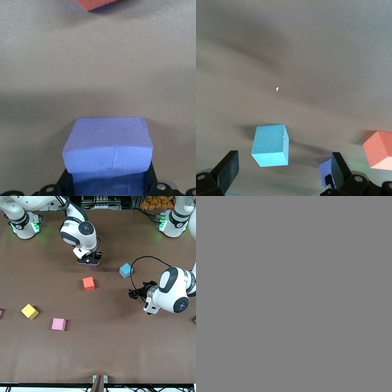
> how far r the fingers from the purple block seen at (x=109, y=149)
Answer in centimetres. Roughly is fine.
4 cm
